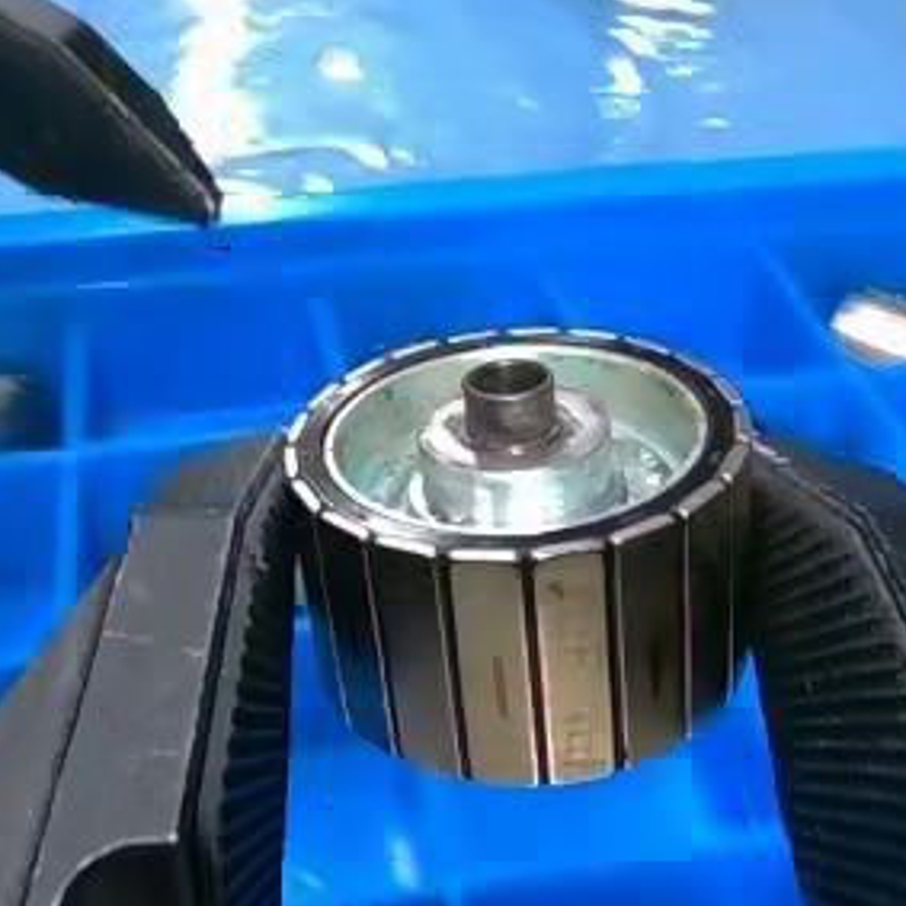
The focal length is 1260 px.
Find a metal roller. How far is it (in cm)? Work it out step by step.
Position in the image: (523, 539)
Opposite edges: (312, 558), (737, 558)
Size in pixels = 737 - 312 = 425 px
Actual size ≈ 2.9 cm
Distance from the camera = focal length × actual size / size in pixels = 1260 × 2.9 / 425 = 8.6 cm
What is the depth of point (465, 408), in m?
0.09
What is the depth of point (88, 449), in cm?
23.9
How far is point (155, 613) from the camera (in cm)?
7.1
